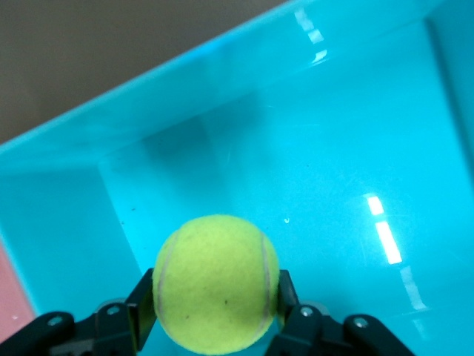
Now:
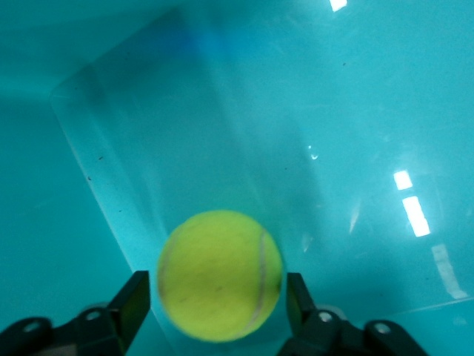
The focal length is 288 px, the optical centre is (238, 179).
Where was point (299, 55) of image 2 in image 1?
[279, 156]
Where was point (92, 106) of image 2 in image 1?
[130, 172]
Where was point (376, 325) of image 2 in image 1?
on the gripper
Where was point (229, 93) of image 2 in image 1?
[231, 175]
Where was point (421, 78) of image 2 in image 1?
[354, 178]
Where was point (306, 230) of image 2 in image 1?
[279, 269]
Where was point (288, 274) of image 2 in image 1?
on the gripper
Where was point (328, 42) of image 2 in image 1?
[297, 150]
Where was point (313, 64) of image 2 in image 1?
[288, 163]
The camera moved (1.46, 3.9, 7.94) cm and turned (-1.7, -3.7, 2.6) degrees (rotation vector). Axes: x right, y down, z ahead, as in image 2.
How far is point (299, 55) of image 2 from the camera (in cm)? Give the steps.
Same point in image 1: (279, 156)
Lens distortion: small
Without the rotation = (279, 156) rotated by (1.7, 3.7, -2.6) degrees = (297, 145)
Disparity in y = 145 - 55 = 90 px
Pixels from centre = 145 - 179 = -34 px
Depth = (focal length * move down - pixels from centre * move ahead) / disparity = (288 * 3.9 - (-34) * 7.94) / 90 = (1123.2 - (-269.96)) / 90 = 1393.16 / 90 = 15.5 cm
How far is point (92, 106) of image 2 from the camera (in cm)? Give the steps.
Same point in image 1: (130, 172)
Lens distortion: small
Without the rotation = (130, 172) rotated by (1.7, 3.7, -2.6) degrees = (150, 168)
Disparity in y = 168 - 106 = 62 px
Pixels from centre = 168 - 179 = -11 px
Depth = (focal length * move down - pixels from centre * move ahead) / disparity = (288 * 3.9 - (-11) * 7.94) / 62 = (1123.2 - (-87.34)) / 62 = 1210.54 / 62 = 19.5 cm
